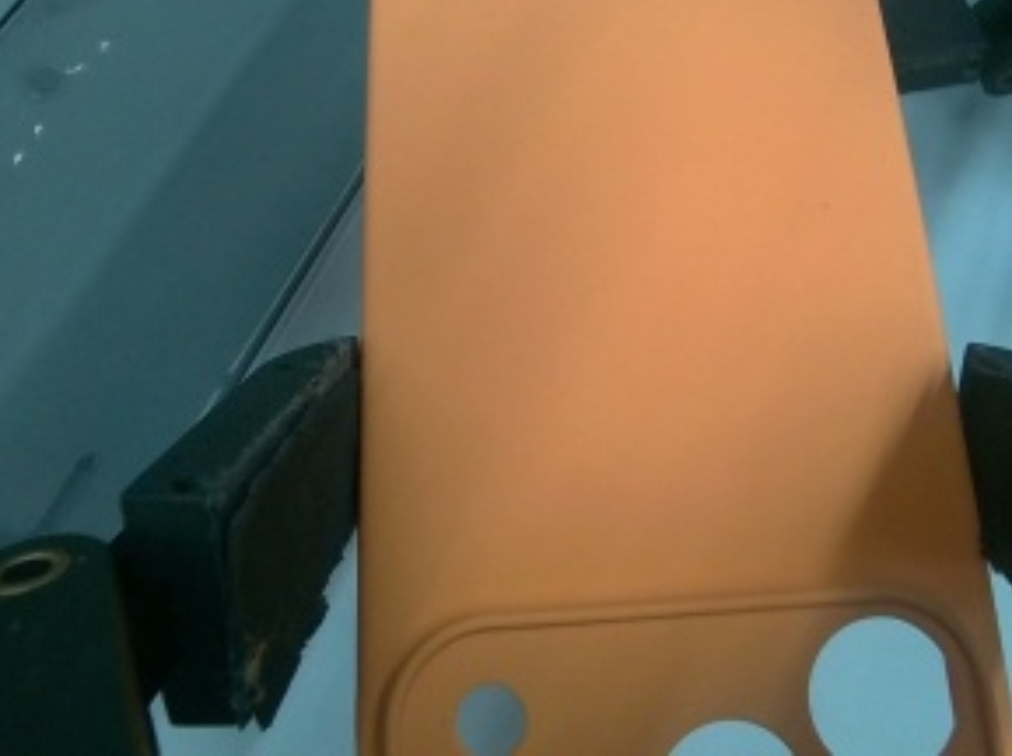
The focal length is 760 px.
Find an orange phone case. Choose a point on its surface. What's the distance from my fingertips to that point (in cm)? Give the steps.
Where the fingertips would meet: at (656, 386), depth ~ 11.4 cm
Orange phone case: at (667, 491), depth ~ 8.0 cm
Ahead = object depth - fingertip depth = 8.0 - 11.4 = -3.4 cm
Right of the fingertips ~ -0.2 cm
Down from the fingertips ~ 0.9 cm
Straight-line distance = sqrt(ahead**2 + right**2 + down**2) = sqrt((-3.4)**2 + (-0.2)**2 + 0.9**2) = 3.5 cm
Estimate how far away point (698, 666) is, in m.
0.075
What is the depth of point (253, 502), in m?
0.064
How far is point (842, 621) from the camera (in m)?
0.077
